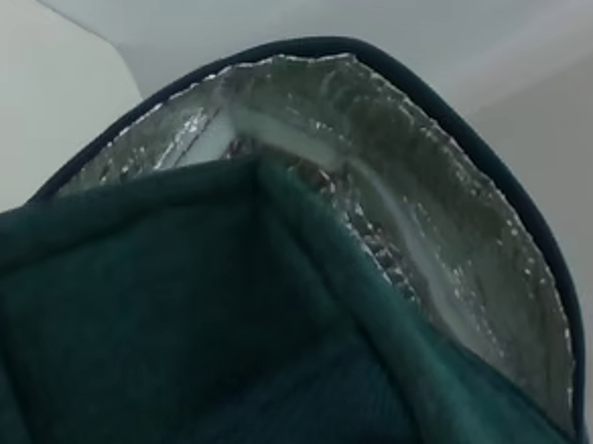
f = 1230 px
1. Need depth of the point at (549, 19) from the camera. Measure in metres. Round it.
1.23 m.
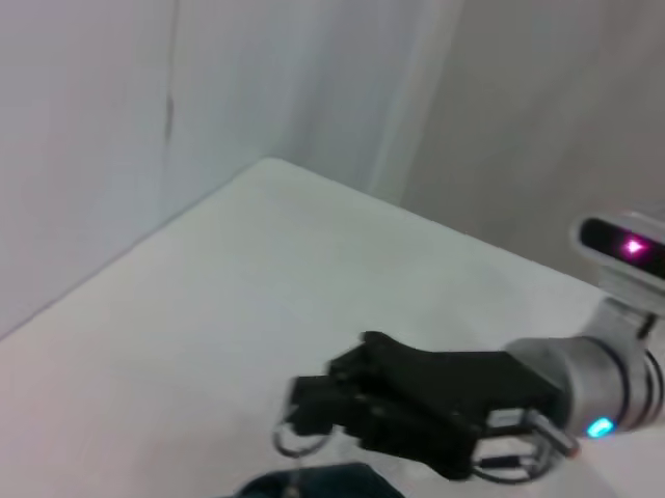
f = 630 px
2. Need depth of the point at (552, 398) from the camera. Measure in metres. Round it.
0.37 m.
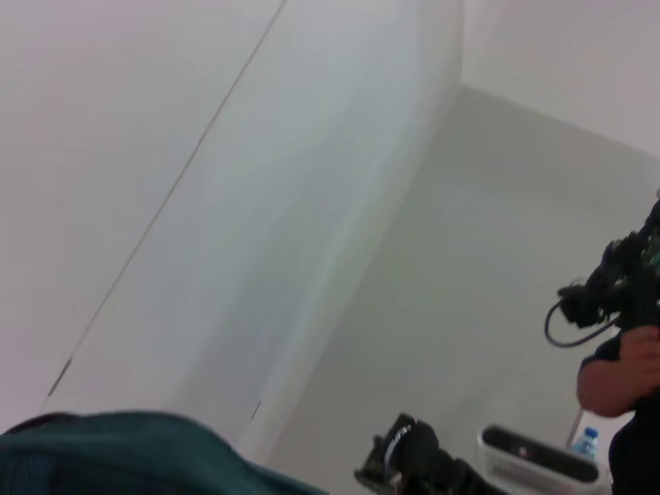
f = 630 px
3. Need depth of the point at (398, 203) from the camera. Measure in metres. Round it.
1.58 m.
